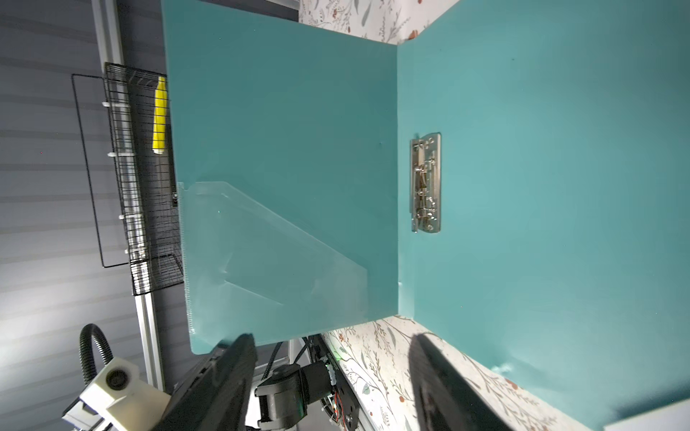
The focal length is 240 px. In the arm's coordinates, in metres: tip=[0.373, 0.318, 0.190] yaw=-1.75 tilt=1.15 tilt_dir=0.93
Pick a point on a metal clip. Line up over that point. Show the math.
Metal clip: pixel (425, 148)
Where the gripper would land: (546, 279)
Offset right in the picture ≈ -0.107 m
Offset up in the picture ≈ 0.106 m
Picture right, in the arm's axes = (cos(yaw), sin(yaw)) = (cos(-1.75), sin(-1.75)) = (-0.178, -0.984)
Picture up, in the arm's axes = (-sin(yaw), cos(yaw)) = (0.984, -0.178)
Move = offset right * picture right + offset up * picture up = -0.107 * (-0.178, -0.984) + 0.106 * (0.984, -0.178) = (0.123, 0.086) m
New position = tip + move = (0.373, 0.318) + (0.123, 0.086) = (0.496, 0.404) m
Length of the move = sqrt(0.123^2 + 0.086^2) = 0.150 m
Lined up already (within 0.02 m)? 0.150 >= 0.02, so no
